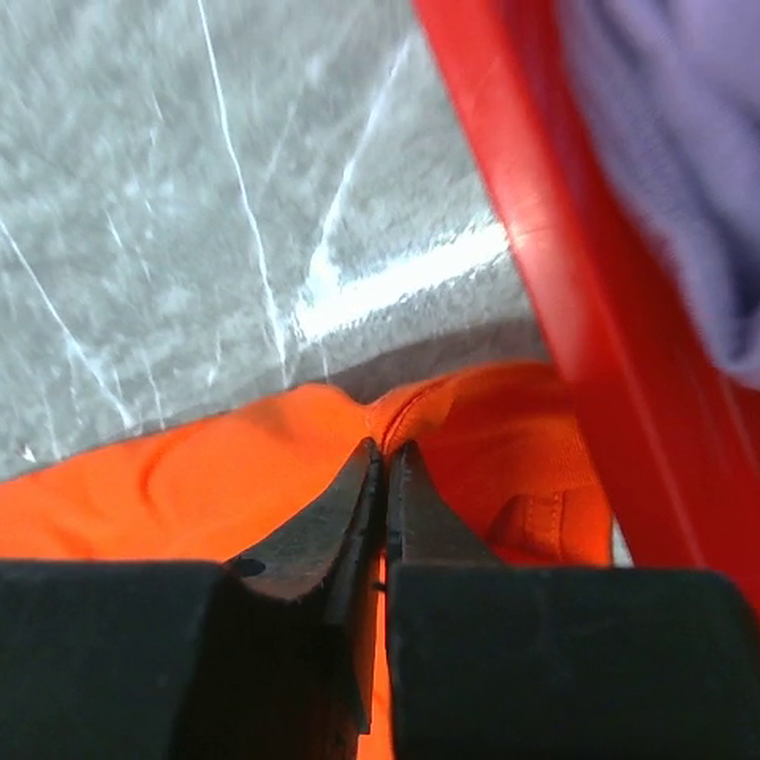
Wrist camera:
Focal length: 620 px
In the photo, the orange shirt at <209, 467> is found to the left of the gripper.
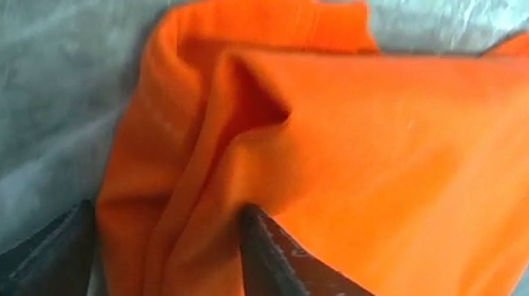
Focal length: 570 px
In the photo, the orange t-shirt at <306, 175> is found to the right of the gripper.
